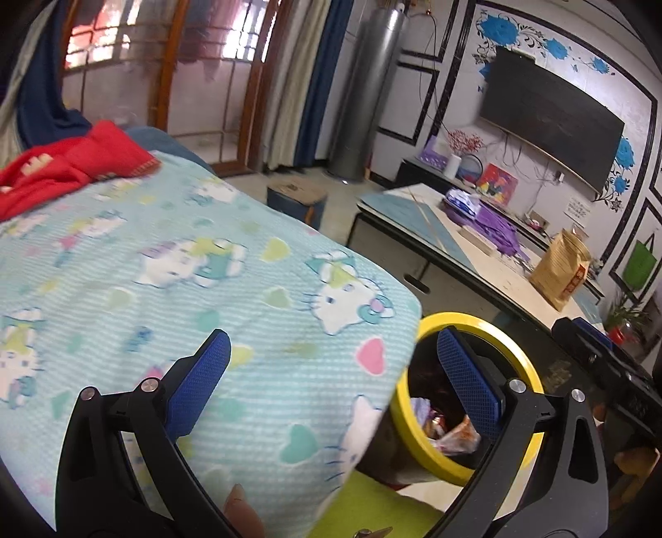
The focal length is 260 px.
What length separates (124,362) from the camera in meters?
0.13

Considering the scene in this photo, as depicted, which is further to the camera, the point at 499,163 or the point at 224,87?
the point at 499,163

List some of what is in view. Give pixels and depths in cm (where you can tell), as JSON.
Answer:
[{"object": "turquoise cartoon-cat blanket", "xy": [166, 290], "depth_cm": 20.5}, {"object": "red garment", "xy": [70, 166]}]

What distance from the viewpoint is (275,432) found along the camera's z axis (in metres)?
0.13

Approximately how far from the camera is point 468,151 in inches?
70.43

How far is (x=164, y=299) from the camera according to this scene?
195mm

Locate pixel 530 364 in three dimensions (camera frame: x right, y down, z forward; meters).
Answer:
(0.330, 0.167, 0.301)

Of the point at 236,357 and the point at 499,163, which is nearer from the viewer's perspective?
the point at 236,357

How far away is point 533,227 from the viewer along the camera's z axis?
60.83 inches

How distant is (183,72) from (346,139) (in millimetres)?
1522

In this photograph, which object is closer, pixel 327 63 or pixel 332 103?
pixel 327 63

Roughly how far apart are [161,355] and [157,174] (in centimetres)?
39.5

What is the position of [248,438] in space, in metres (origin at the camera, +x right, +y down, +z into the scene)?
(-0.052, 0.109, 0.126)

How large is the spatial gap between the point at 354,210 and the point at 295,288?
5.516 feet

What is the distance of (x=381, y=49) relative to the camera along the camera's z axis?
5.258 feet

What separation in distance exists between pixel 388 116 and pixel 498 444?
8.591 ft

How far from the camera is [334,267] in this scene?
0.946 ft

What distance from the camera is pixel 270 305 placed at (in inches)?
8.97
